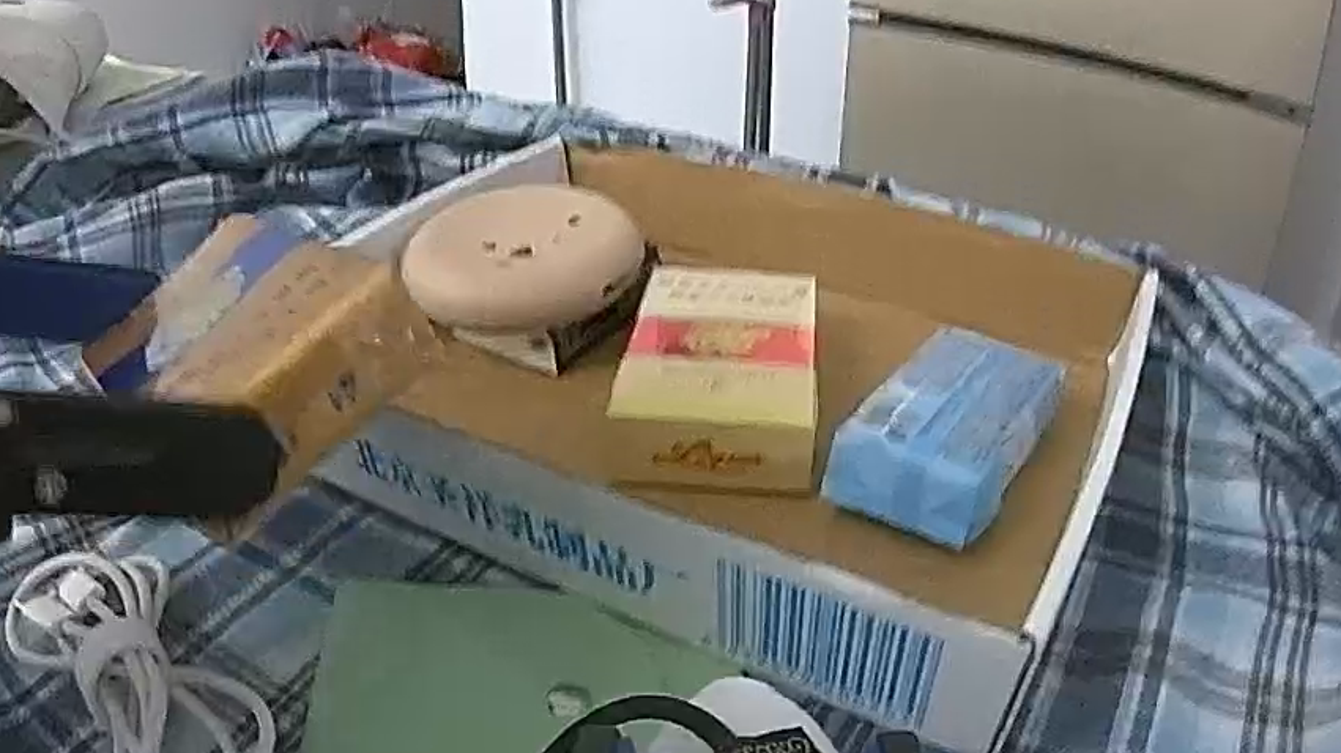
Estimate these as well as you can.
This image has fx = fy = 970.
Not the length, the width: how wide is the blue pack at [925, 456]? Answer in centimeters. 4.6 cm.
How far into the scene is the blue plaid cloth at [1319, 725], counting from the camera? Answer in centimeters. 20.8 cm.
